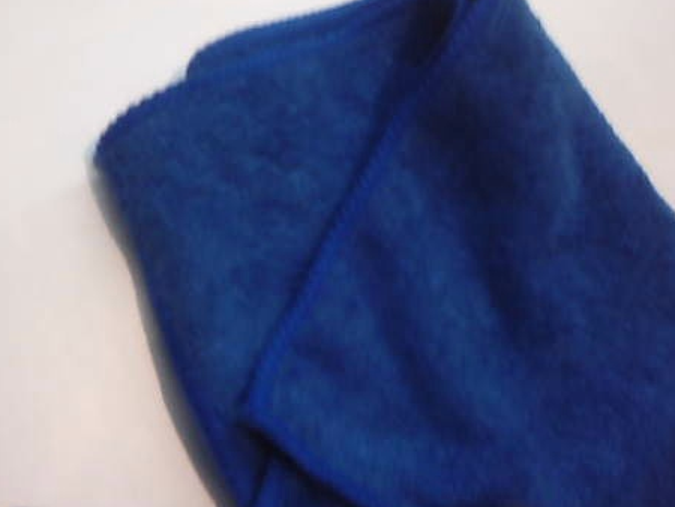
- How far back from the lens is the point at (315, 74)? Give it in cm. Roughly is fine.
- around 18 cm
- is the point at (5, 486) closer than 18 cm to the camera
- yes
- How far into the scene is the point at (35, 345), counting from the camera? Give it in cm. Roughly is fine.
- around 15 cm
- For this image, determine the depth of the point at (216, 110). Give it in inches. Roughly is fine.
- around 6 in
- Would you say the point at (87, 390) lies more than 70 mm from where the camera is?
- yes
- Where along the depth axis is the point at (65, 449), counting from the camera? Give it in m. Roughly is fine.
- around 0.15 m
